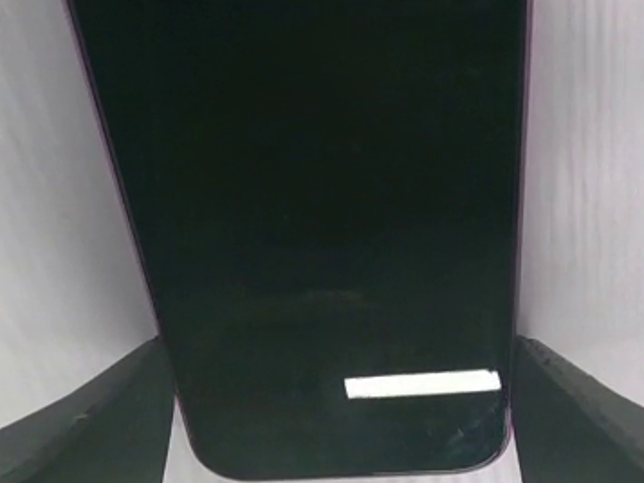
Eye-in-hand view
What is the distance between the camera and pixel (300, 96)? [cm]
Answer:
12 cm
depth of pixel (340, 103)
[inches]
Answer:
5 in
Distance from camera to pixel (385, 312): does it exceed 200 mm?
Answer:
nope
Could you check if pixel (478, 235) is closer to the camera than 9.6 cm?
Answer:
nope
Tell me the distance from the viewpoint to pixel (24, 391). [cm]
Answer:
16 cm
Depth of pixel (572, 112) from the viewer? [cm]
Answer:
12 cm
